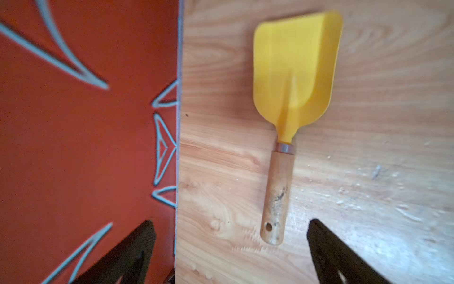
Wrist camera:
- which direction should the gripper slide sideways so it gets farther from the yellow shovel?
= left
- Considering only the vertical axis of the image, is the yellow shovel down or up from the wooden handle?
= up
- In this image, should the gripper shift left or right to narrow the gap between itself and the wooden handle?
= right
